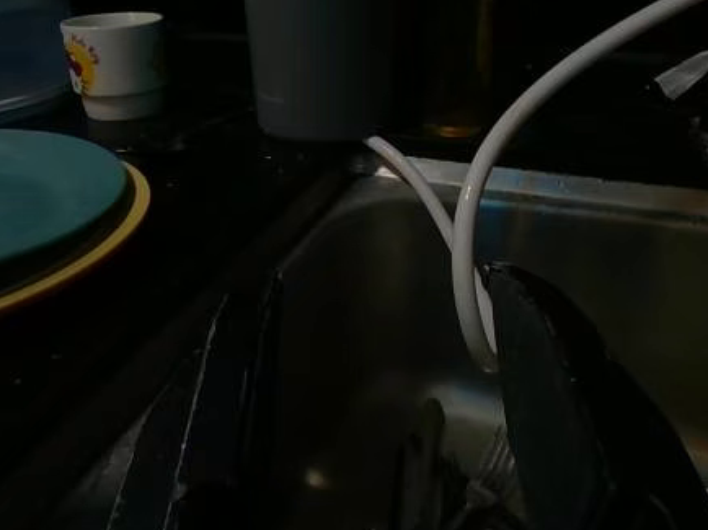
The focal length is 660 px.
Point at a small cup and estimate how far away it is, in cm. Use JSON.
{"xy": [113, 48], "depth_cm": 53.0}
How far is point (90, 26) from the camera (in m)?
0.526
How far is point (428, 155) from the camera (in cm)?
49.5
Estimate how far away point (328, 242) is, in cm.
44.1
